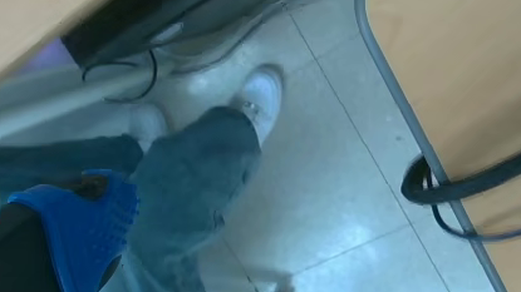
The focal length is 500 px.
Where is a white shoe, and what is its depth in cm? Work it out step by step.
Position in the image: (259, 98)
Edges: (241, 88), (278, 113)
Size in the image = √((278 - 241)² + (113 - 88)²) = 45 px
Actual size ≈ 9.9 cm
Distance = focal length · actual size / size in the image = 500 · 9.9 / 45 = 110.0 cm
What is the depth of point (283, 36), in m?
1.101
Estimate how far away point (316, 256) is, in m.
1.271
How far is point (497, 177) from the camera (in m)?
0.345
